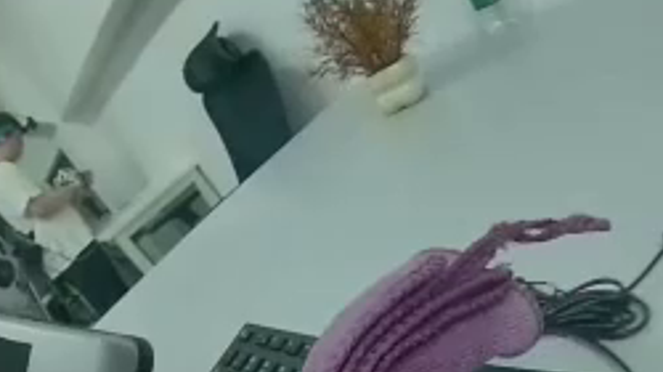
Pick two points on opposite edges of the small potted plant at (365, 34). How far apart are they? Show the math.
Real size ≈ 16.8 cm
Edge pixels: (314, 36), (412, 33)
Apparent size = √((412 - 314)² + (36 - 33)²) = 98 px
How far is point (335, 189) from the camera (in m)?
0.538
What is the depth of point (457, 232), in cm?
30.9
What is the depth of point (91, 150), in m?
2.696
